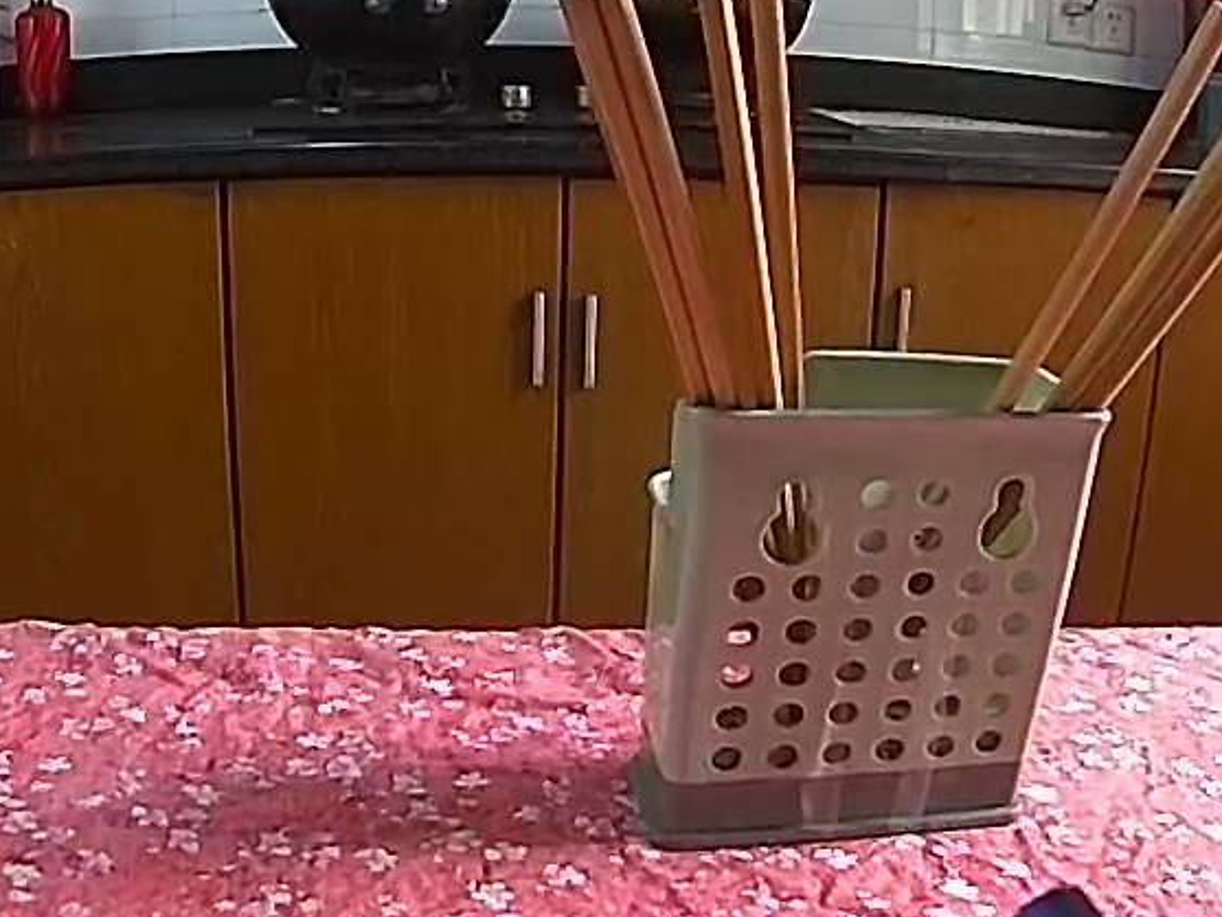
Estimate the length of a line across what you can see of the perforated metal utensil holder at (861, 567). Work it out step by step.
True size ≈ 15.7 cm
Edges: (851, 837), (887, 355)
Size in the image = √((887 − 851)² + (837 − 355)²) = 483 px
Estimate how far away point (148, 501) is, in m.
1.565
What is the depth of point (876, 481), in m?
0.371
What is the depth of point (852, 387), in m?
0.422
